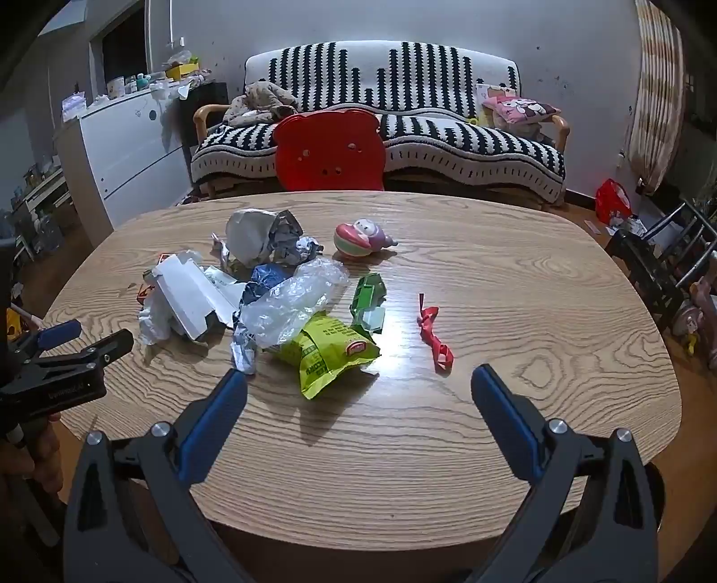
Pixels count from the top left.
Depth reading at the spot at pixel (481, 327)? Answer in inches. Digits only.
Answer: 11.0
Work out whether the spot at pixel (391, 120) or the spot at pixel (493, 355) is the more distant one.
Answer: spot at pixel (391, 120)
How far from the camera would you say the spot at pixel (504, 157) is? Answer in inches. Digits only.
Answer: 34.1
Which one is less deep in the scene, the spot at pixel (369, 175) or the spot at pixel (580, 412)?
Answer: spot at pixel (580, 412)
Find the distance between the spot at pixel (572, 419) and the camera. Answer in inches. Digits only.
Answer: 7.5
